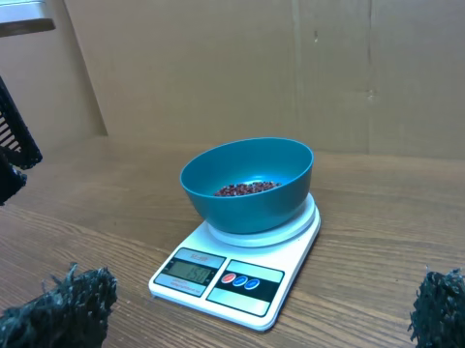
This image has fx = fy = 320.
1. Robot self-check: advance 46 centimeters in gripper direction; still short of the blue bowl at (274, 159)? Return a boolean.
false
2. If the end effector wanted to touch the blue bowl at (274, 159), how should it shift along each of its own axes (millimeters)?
right by 6 millimeters, down by 104 millimeters and forward by 357 millimeters
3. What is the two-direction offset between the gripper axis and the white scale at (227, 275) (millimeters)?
left by 46 millimeters and down by 171 millimeters
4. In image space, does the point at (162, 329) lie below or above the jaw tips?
below
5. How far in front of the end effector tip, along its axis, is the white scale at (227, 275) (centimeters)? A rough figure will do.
19 centimeters
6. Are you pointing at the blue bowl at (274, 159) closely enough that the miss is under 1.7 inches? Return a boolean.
false
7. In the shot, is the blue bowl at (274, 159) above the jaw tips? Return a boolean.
true
